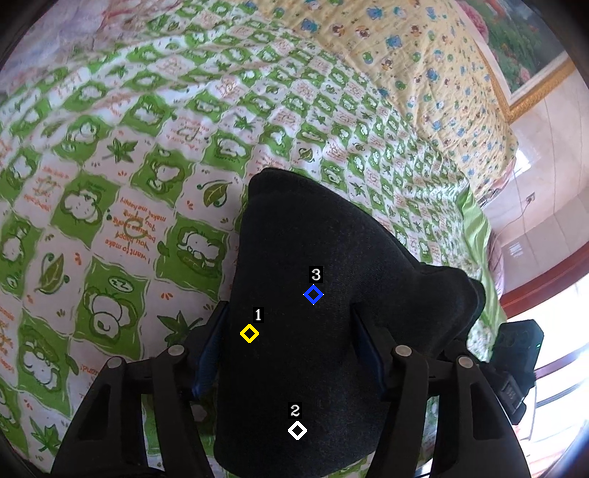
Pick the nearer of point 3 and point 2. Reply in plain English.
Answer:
Looks like point 2.
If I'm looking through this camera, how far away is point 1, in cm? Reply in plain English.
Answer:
Somewhere near 9.3cm.
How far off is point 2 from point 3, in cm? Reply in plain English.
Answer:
I get 6.2cm.
